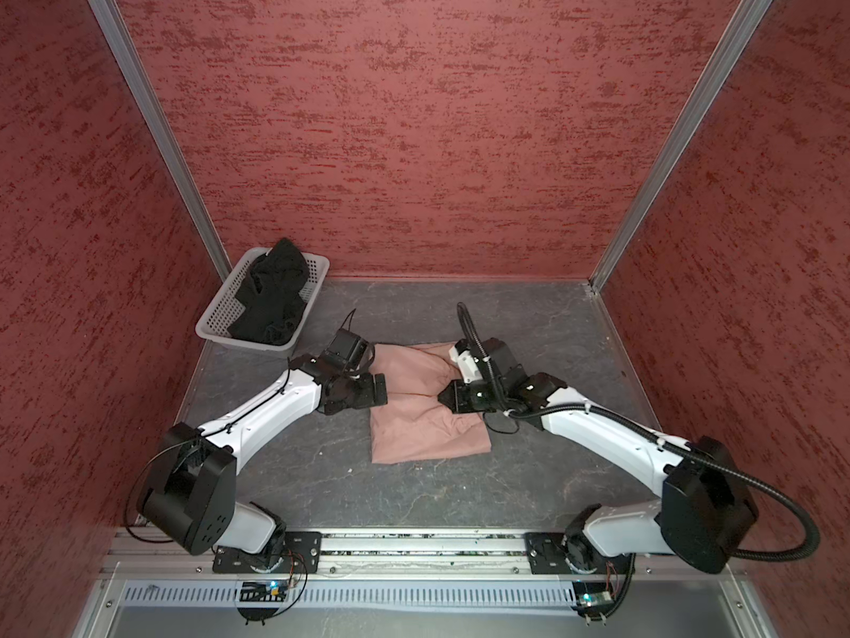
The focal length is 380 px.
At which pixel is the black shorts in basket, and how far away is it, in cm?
(280, 273), 113.0 cm
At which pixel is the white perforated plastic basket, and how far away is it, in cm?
(316, 265), 116.7 cm
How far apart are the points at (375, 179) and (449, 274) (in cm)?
40.8
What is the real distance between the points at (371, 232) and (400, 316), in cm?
26.2
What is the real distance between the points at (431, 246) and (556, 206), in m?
0.365
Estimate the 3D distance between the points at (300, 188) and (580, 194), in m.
0.746
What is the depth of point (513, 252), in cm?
118.5
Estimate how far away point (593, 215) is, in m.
1.084
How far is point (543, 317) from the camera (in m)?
1.140
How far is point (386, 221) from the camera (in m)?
1.095
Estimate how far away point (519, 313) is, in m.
1.158
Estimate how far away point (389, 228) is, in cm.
111.0
